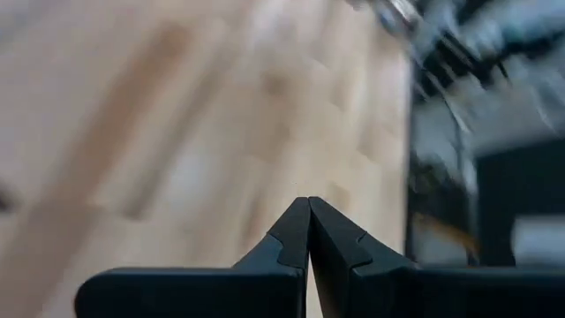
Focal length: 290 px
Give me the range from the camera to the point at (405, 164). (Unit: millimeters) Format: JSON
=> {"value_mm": 458}
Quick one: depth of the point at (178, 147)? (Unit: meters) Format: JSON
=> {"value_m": 0.289}
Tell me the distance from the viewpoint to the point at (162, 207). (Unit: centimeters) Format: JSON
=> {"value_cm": 26.1}
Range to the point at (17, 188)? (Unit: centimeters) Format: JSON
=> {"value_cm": 21.6}
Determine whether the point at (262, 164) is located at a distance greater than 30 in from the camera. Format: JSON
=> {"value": false}
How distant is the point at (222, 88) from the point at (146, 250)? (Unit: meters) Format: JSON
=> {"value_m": 0.194}
